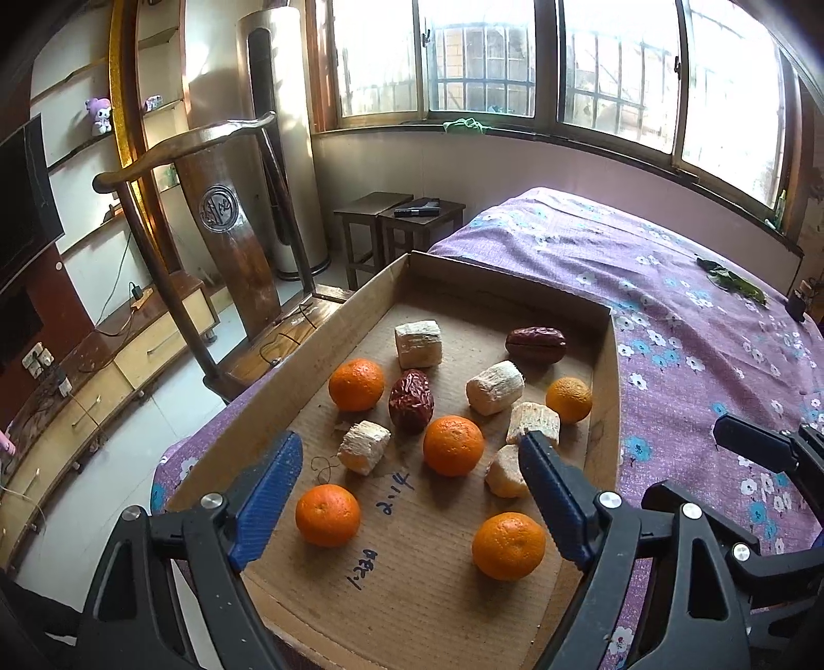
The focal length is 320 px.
Benchmarked against the shallow cardboard tray at (425,608), is the wrinkled dark red date at (410,396) farther or closer from the viewer's standpoint?
farther
In the robot's view, is the wrinkled dark red date at (410,396) narrower than 4.7 cm? True or false?
true
camera frame: the location of the shallow cardboard tray at (425,608) relative to the smaller orange at (327,513), as left/right, up/down, forward/back distances? No need to be exact.
5 cm to the right; 5 cm down; 2 cm back
Should the wrinkled dark red date at (410,396) go down or up in the frame in order to reach the shallow cardboard tray at (425,608)?
down
